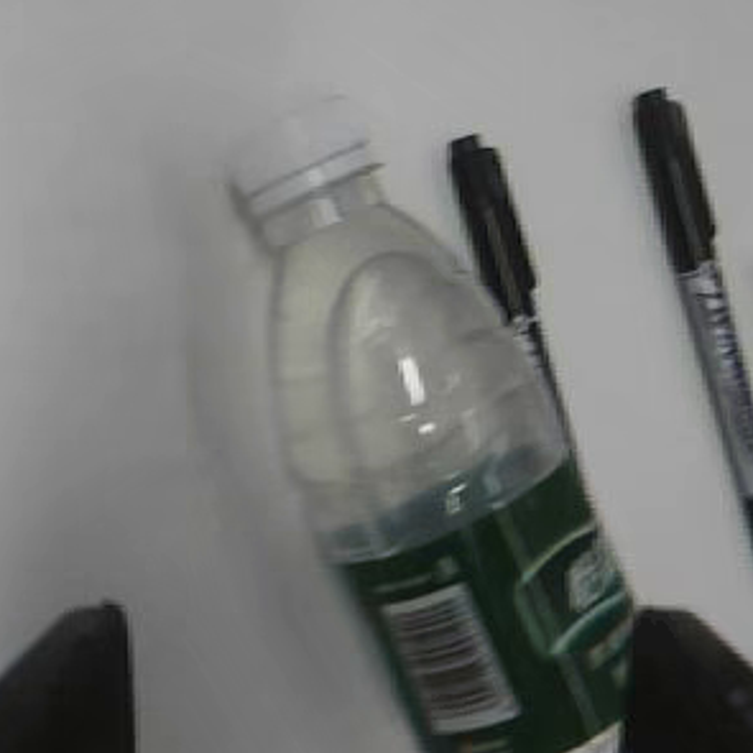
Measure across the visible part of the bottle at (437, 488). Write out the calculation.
True span: about 6.0 cm
Edges: (317, 536), (564, 438)
Apparent span = sqrt((564 - 317)^2 + (536 - 438)^2) = 266 px
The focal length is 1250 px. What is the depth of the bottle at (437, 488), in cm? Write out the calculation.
Depth = focal length * true span / apparent span = 1250 * 6.0 / 266 = 28.2 cm
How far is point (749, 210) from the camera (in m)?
0.343
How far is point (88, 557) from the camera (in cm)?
29.1
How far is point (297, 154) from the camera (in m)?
0.271
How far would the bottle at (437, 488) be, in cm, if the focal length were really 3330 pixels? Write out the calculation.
Depth = focal length * true span / apparent span = 3330 * 6.0 / 266 = 75.1 cm
